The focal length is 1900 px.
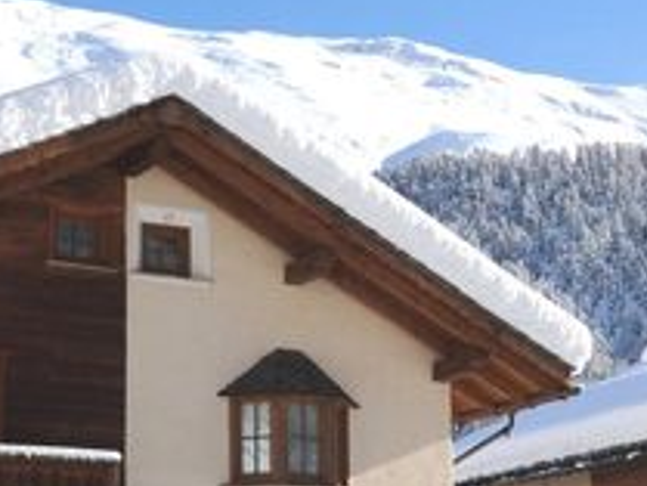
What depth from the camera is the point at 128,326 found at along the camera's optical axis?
21636mm

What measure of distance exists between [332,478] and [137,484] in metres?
2.36

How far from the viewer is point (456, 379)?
80.2 feet

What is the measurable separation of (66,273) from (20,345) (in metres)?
1.06

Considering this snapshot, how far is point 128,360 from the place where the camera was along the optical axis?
21491 mm

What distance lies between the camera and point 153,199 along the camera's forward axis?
2229 centimetres

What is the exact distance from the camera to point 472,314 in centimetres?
2281

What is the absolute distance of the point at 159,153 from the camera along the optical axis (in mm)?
22035

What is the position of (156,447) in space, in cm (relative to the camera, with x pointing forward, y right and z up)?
(2137, -189, -231)

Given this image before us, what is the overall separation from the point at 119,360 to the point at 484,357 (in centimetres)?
463

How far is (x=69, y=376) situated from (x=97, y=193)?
87.2 inches

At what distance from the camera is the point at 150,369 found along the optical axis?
2160 centimetres

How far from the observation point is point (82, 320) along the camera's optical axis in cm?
2131

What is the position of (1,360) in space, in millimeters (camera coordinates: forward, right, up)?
(20683, -3529, -1287)

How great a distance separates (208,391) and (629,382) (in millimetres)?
17613

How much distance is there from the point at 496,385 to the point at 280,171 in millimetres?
4941

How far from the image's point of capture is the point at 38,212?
21406 millimetres

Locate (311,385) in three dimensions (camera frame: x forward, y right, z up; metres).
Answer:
(21.94, -0.14, -1.65)
